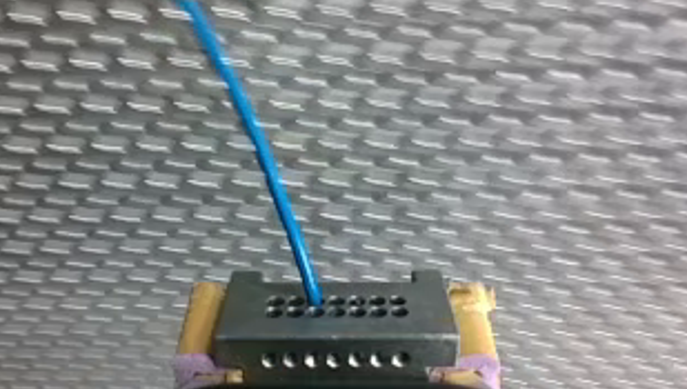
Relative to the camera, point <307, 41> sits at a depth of ten inches.
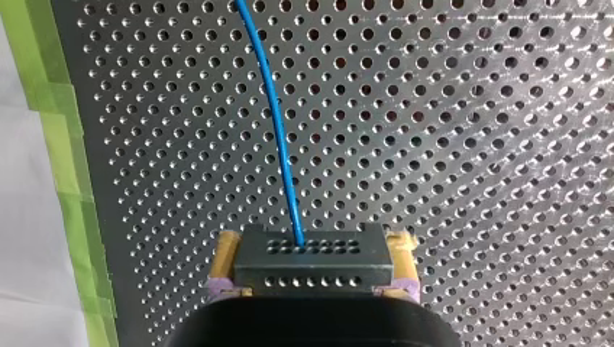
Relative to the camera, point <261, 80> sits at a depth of fourteen inches.
